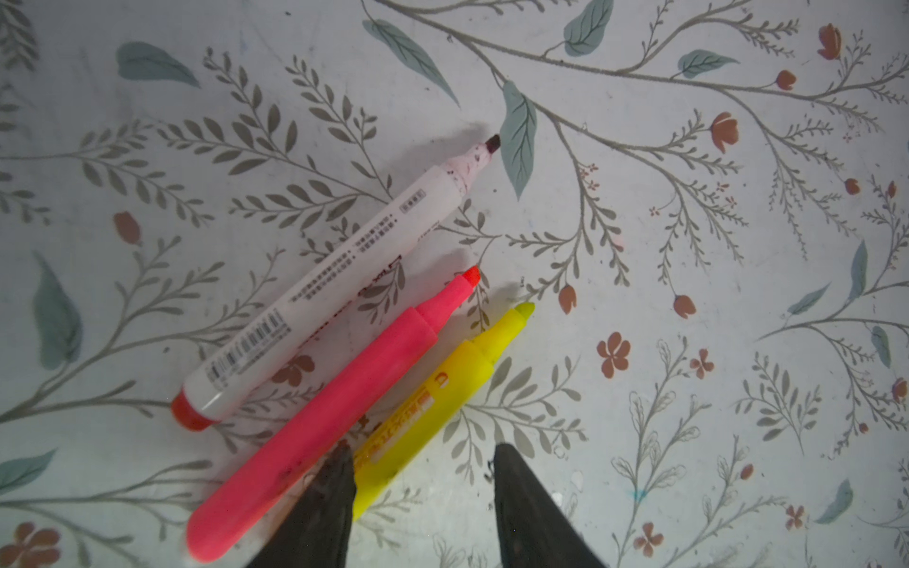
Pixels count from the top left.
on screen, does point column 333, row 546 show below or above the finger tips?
below
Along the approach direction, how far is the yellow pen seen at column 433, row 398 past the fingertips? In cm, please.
1.8 centimetres
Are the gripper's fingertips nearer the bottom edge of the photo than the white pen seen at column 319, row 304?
yes
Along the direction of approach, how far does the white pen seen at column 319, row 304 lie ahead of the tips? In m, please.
0.022 metres
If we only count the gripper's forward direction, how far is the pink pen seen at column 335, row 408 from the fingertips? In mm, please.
13 millimetres
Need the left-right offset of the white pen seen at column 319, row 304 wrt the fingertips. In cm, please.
left by 3.2 centimetres
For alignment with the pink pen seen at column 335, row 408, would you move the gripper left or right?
left
